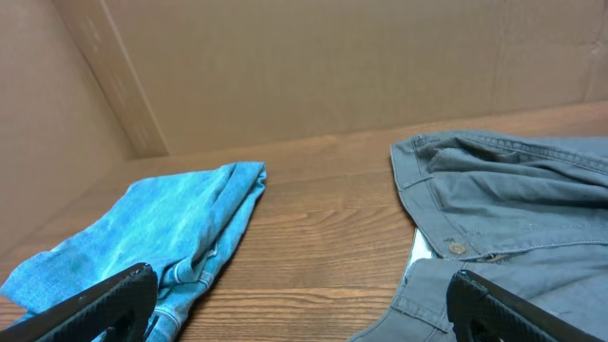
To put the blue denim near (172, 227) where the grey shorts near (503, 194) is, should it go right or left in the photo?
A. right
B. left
A.
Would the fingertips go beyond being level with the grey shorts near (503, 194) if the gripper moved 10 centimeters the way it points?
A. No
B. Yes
A.
